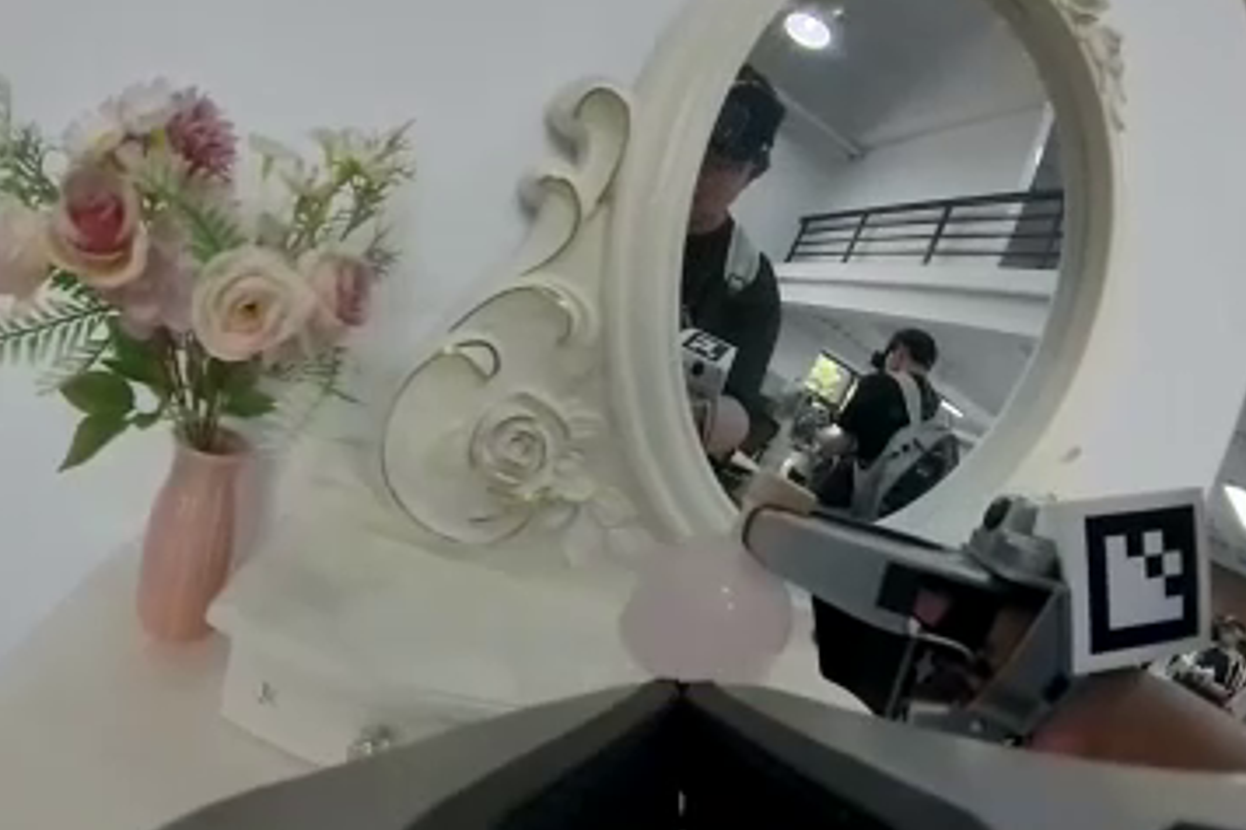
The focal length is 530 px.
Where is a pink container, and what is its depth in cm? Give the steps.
Location: (708, 618)
Opposite edges: (624, 607), (792, 607)
Apparent size = 792 - 624 = 168 px
Real size ≈ 7.9 cm
Distance = focal length × real size / apparent size = 530 × 7.9 / 168 = 24.9 cm
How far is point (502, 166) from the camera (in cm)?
29.6
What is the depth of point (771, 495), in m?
0.235
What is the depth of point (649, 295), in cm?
31.7
